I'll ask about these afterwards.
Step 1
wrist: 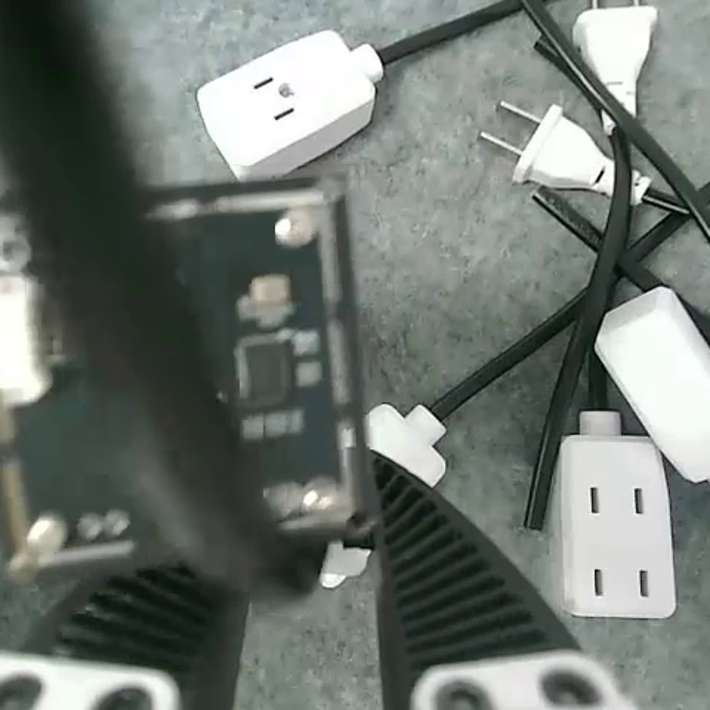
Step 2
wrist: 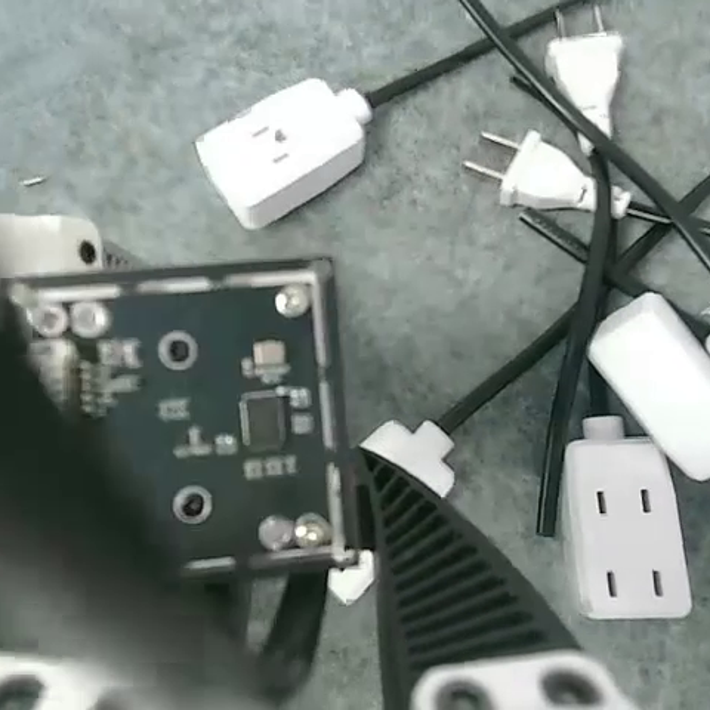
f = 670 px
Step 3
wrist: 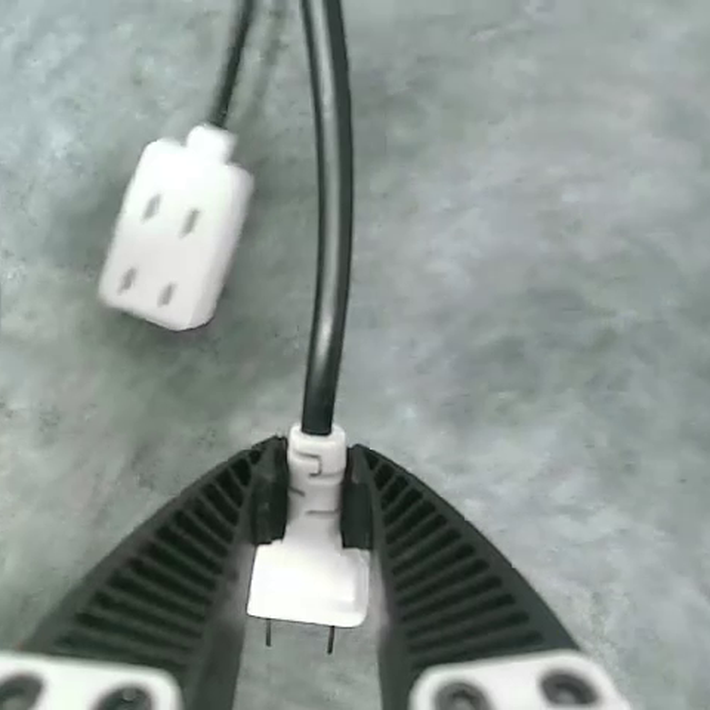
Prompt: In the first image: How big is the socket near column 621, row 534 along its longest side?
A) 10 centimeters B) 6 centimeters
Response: B

